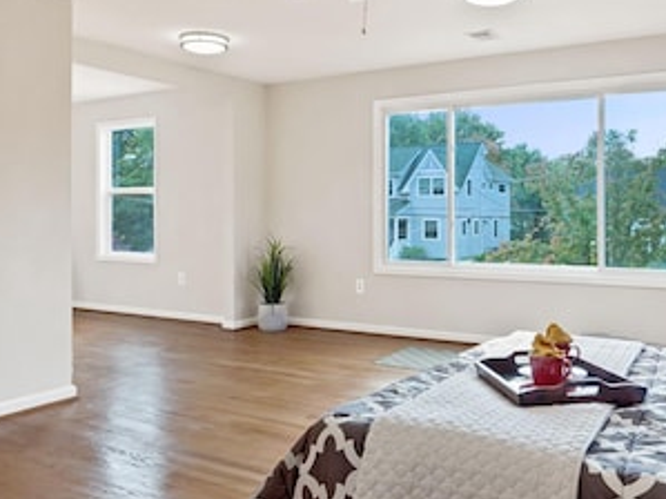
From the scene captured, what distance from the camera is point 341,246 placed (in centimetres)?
611

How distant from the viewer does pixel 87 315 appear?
7074 mm

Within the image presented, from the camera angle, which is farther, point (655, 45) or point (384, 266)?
point (384, 266)

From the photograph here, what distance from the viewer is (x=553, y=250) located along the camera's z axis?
520 centimetres

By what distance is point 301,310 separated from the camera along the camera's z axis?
6404 mm

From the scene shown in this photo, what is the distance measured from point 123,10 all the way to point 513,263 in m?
3.42

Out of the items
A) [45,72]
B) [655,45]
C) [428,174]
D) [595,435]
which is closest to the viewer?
[595,435]

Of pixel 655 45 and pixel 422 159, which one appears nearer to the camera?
pixel 655 45

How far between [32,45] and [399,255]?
3337 millimetres

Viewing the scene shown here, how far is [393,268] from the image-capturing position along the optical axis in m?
5.86

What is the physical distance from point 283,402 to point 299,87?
3373 millimetres

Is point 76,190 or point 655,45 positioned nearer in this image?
point 655,45

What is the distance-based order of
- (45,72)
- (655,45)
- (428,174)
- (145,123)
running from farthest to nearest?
(145,123) → (428,174) → (655,45) → (45,72)

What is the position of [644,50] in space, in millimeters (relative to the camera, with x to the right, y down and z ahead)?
(2228, -1426, 4634)

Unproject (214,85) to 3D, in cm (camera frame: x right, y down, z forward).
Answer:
(-105, -148, 600)

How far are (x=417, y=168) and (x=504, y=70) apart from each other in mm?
1110

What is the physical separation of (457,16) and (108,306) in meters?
4.91

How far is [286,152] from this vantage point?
6.41 m

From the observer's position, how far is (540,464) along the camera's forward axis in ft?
4.76

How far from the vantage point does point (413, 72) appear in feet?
18.6

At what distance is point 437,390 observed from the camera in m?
1.90

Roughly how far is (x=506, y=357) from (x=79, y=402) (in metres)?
2.77

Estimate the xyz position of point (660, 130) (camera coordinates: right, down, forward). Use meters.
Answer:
(2.36, -0.86, 4.71)
